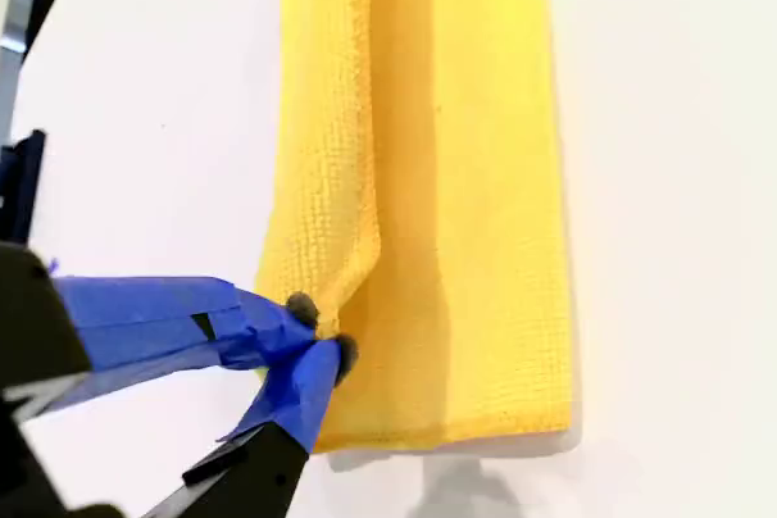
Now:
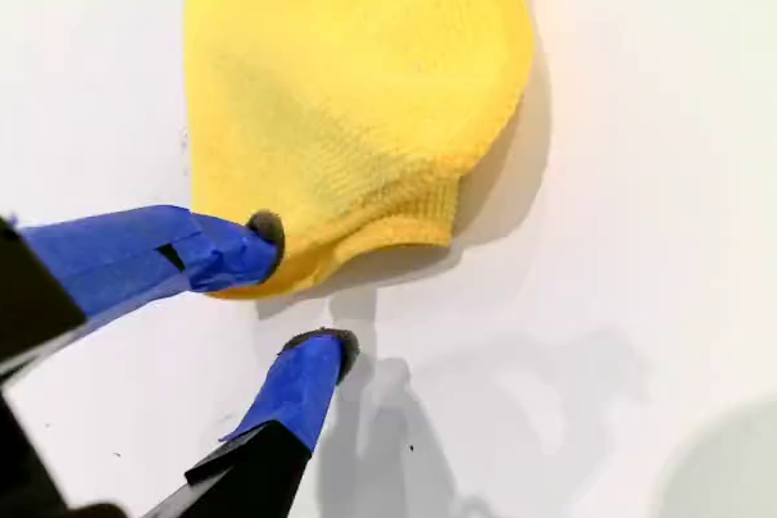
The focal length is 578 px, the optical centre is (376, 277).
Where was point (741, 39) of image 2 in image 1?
out of view
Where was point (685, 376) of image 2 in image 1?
out of view
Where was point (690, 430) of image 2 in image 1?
out of view
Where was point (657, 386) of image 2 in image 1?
out of view
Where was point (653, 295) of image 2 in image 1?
out of view
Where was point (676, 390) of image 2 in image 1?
out of view
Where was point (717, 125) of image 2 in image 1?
out of view
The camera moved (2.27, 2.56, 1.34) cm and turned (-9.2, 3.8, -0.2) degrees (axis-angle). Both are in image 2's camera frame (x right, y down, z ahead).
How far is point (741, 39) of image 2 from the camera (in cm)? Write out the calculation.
Same point in image 1: out of view, so can't triangulate
Depth ≈ 10.7 cm
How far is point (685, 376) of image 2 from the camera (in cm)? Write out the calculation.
Same point in image 1: out of view, so can't triangulate
Depth ≈ 11.2 cm
